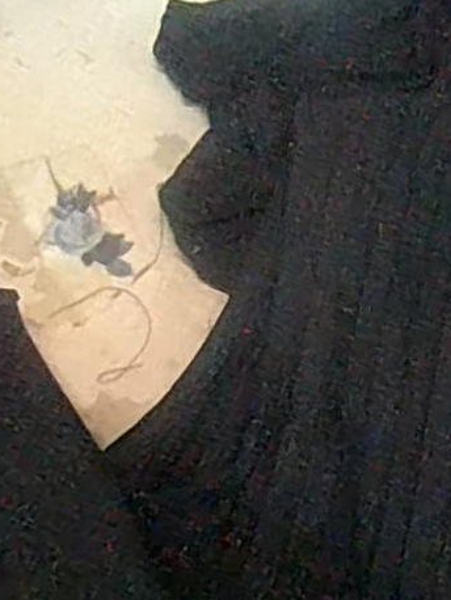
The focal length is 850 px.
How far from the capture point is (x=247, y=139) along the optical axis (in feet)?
1.311

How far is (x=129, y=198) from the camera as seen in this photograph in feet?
1.430

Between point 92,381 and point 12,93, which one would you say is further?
point 12,93

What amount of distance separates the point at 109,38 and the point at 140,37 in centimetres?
1.9

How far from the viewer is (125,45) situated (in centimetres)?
50.0

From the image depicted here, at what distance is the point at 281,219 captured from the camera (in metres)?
0.372

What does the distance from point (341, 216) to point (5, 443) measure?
0.535 ft

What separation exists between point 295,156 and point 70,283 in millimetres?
122

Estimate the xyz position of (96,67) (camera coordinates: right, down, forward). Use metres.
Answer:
(-0.072, -0.133, 0.495)

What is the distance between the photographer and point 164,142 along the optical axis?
454mm

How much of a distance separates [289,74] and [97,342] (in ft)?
0.521

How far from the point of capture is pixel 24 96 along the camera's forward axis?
484 millimetres

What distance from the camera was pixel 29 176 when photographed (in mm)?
451

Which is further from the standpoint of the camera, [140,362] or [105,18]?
[105,18]

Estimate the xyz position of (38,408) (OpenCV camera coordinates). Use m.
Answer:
(-0.068, 0.040, 0.326)

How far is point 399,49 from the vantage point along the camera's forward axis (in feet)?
1.355

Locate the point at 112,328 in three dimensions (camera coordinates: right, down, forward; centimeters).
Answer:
(-5.0, 1.2, 39.5)

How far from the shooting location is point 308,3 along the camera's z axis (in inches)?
17.41

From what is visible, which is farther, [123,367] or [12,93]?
[12,93]

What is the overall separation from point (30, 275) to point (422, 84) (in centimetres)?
20.9

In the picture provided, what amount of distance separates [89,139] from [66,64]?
65mm
